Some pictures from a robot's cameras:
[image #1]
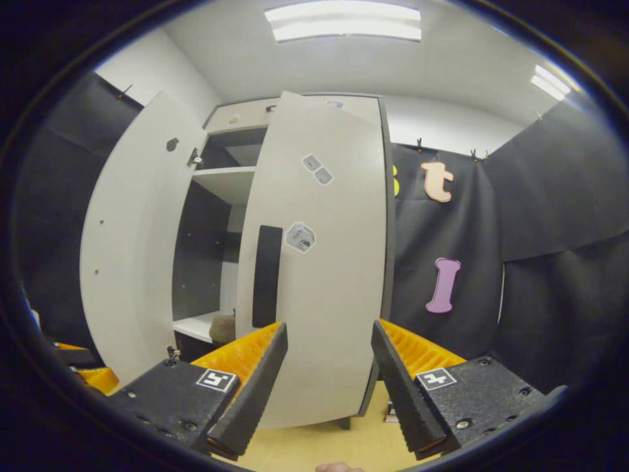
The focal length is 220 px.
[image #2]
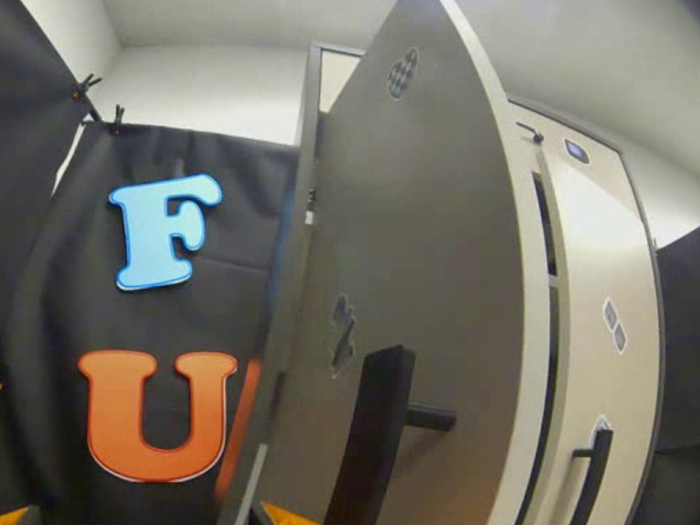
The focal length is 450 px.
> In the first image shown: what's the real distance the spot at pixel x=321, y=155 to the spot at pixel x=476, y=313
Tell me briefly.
approx 1050 mm
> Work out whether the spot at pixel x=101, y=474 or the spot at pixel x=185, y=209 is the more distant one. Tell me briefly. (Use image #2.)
The spot at pixel x=185, y=209, I'd say.
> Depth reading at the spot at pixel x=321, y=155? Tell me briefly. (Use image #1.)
Depth: 390 mm.
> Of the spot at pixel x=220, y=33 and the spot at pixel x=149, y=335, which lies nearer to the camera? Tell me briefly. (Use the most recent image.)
It's the spot at pixel x=149, y=335.
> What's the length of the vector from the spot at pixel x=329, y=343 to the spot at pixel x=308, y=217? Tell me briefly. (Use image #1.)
The distance is about 264 mm.
